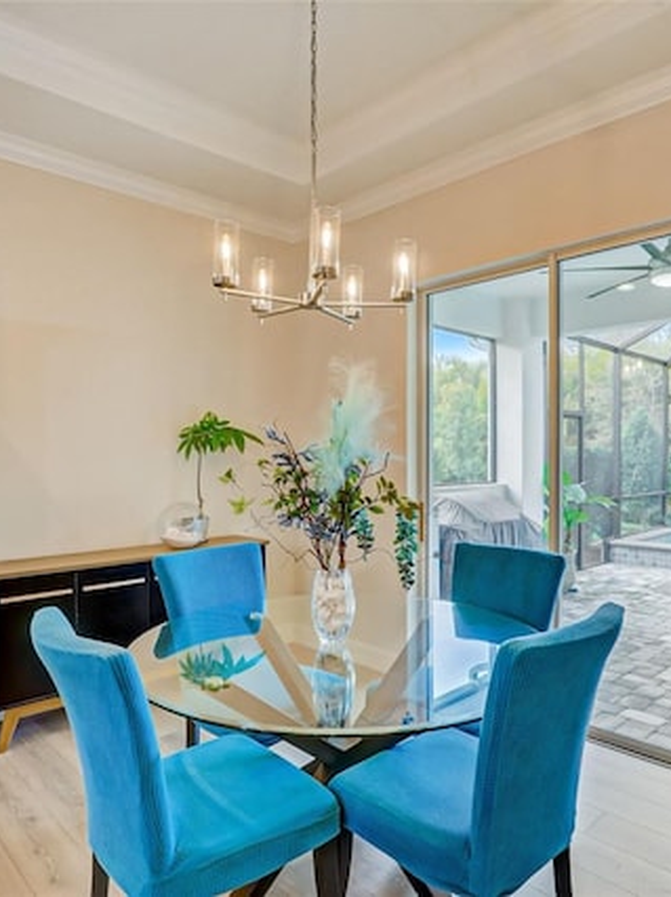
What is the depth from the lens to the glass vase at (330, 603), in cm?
210.2
